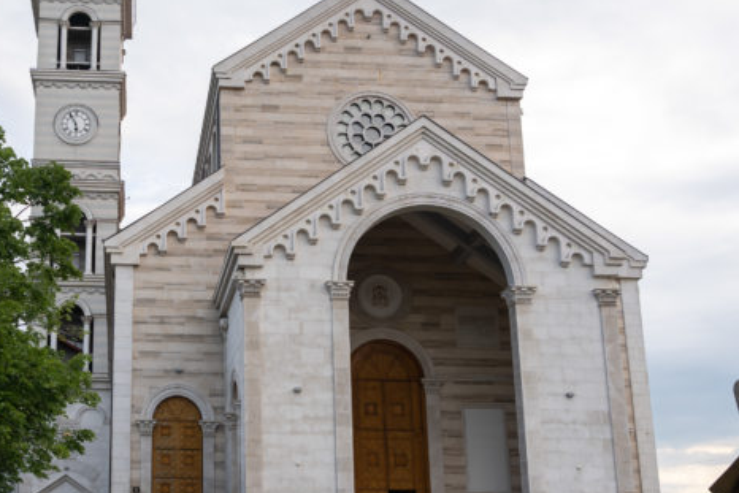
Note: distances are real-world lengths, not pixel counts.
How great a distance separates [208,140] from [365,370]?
1117 centimetres

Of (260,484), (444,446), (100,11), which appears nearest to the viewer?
(260,484)

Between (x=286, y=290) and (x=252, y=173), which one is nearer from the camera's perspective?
(x=286, y=290)

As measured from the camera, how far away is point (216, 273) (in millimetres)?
33109

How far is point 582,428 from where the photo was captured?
29929 millimetres

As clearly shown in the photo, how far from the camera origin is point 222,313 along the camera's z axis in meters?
32.3

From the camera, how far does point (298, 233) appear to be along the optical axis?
2970 centimetres

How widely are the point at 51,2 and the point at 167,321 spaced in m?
26.2

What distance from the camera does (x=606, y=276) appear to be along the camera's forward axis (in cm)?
3116

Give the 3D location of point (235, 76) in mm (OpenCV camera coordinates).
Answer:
(-4505, -5696, 35958)

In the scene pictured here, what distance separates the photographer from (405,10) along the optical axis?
3754cm

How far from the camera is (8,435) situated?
1876cm

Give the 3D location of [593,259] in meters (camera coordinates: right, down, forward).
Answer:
(6.38, 0.36, 31.15)

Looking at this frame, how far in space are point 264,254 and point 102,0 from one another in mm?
28212

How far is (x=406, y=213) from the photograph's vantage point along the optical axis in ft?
104

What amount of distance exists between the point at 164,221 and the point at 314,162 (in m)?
5.58

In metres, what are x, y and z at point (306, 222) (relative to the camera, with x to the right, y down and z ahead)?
(-1.74, -0.66, 29.71)

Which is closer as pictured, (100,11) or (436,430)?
(436,430)

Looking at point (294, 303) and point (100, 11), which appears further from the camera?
point (100, 11)

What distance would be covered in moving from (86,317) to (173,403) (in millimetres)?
18465

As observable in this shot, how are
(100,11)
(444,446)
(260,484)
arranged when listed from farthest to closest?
(100,11), (444,446), (260,484)

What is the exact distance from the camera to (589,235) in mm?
31311

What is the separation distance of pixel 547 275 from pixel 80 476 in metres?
26.1
